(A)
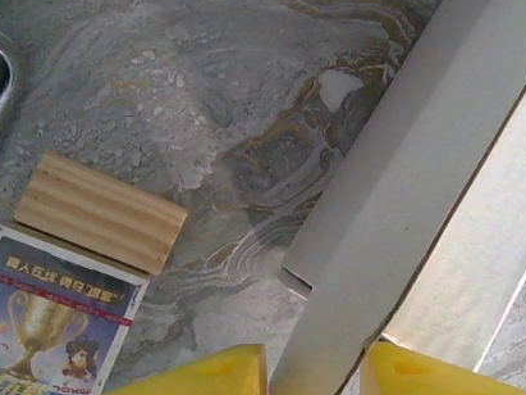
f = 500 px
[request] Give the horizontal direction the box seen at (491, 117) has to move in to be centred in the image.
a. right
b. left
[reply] b
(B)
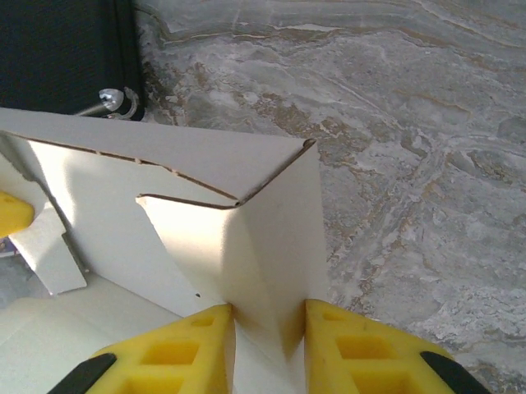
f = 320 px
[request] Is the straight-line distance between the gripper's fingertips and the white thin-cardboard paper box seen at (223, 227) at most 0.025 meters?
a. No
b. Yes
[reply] a
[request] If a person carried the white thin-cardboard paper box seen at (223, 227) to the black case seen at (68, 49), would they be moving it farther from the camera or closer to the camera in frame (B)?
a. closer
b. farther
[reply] b
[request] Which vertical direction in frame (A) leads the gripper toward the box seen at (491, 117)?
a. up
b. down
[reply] a
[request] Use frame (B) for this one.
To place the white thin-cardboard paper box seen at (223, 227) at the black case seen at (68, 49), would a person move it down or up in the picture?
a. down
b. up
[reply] b
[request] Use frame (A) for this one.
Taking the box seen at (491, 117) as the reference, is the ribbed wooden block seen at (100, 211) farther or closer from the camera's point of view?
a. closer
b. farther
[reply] b
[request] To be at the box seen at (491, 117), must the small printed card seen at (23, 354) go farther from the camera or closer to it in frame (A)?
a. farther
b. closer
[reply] b
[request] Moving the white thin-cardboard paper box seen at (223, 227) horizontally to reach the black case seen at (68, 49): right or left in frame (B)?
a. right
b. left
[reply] b
